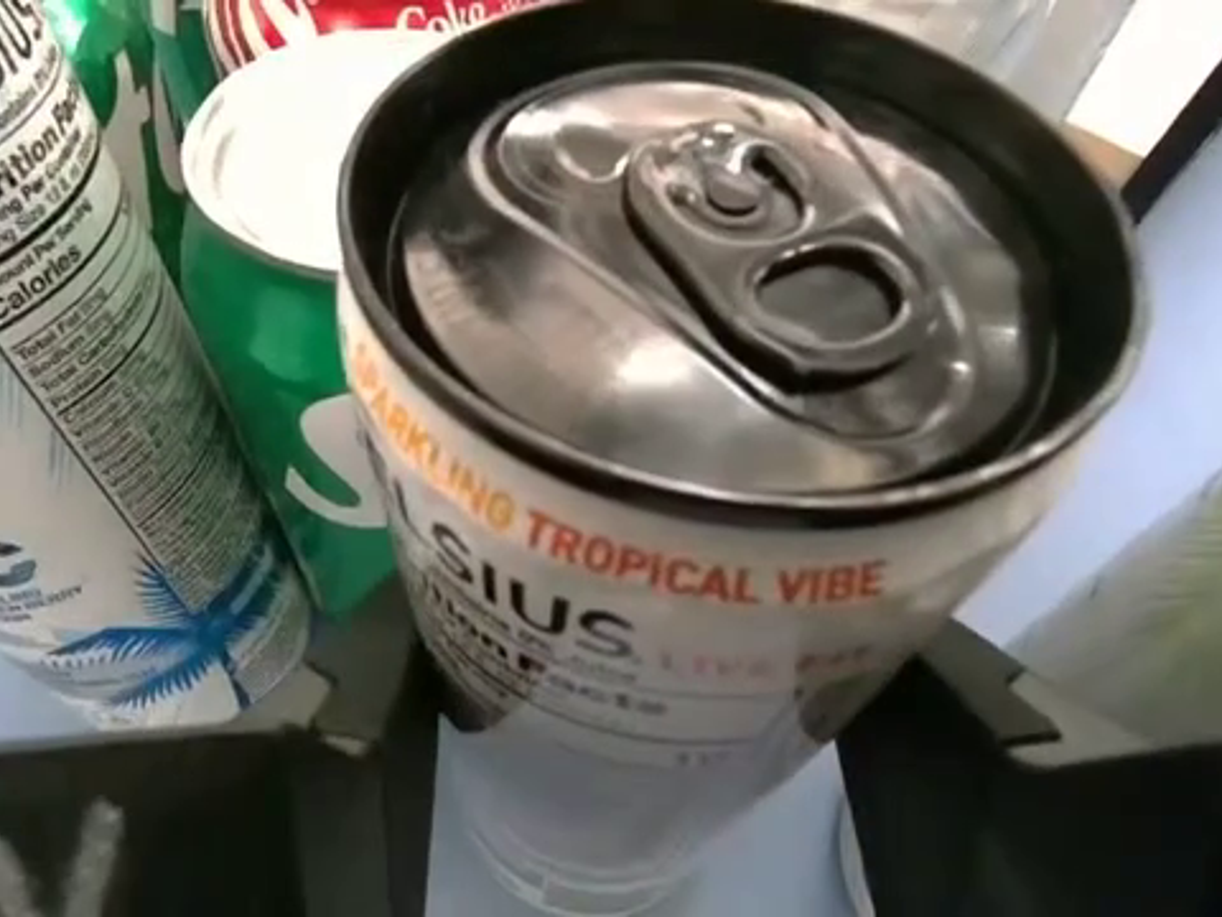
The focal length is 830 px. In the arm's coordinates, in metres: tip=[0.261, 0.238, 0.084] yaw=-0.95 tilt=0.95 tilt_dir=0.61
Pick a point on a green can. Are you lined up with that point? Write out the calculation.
Green can: at (286, 281)
Going straight down, the gripper lands at: (640, 605)
Offset right in the image ≈ -0.047 m
Offset up in the image ≈ 0.031 m
Image right, in the arm's axes = (cos(yaw), sin(yaw)) = (cos(-0.95), sin(-0.95)) = (0.582, -0.813)
Image up, in the arm's axes = (-sin(yaw), cos(yaw)) = (0.813, 0.582)
Move = offset right × image right + offset up × image up = -0.047 × (0.582, -0.813) + 0.031 × (0.813, 0.582) = (-0.002, 0.056) m
Target = tip + move = (0.261, 0.238) + (-0.002, 0.056) = (0.259, 0.294) m
Distance to move = √((-0.002)² + 0.056²) = 0.056 m
Lined up (within 0.02 m)? 0.056 ≥ 0.02, so no
